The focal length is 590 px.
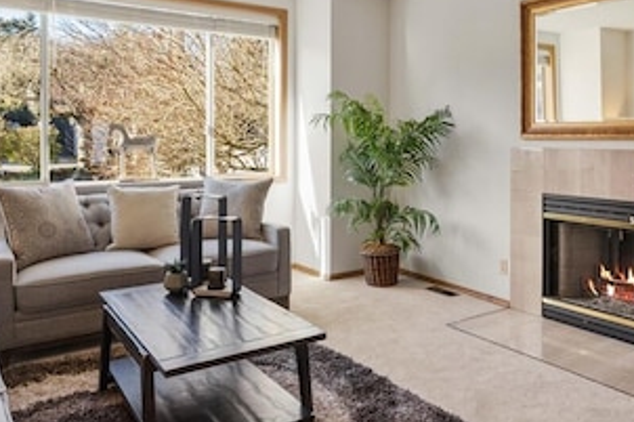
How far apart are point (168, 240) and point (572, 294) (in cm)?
271

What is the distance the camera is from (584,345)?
3325 millimetres

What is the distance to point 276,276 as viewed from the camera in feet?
13.7

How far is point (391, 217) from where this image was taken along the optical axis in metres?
4.86

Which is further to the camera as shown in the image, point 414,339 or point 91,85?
point 91,85

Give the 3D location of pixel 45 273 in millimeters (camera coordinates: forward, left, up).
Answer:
(3592, 1418, -313)

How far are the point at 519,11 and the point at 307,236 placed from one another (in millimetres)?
2755

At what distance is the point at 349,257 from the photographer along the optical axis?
5263mm

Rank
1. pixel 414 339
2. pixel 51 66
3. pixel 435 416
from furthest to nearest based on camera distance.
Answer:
pixel 51 66
pixel 414 339
pixel 435 416

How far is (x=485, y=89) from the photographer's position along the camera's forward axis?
13.9 ft

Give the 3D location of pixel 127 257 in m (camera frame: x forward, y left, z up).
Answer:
(3.91, 1.10, -0.25)

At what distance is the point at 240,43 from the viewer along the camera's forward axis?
5.42 m

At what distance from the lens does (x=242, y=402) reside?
109 inches

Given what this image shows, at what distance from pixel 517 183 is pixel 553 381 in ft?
5.15

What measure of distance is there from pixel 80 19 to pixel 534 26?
3396 millimetres

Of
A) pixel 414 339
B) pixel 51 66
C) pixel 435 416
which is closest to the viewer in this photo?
pixel 435 416

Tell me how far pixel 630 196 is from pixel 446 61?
1930 millimetres

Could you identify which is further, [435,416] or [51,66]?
[51,66]

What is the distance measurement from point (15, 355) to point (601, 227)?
3.44 meters

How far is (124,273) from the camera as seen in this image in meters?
3.72

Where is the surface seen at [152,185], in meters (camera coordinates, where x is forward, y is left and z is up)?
(4.61, 1.15, 0.21)

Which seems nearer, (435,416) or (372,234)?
(435,416)

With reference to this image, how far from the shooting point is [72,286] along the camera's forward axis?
11.8 feet
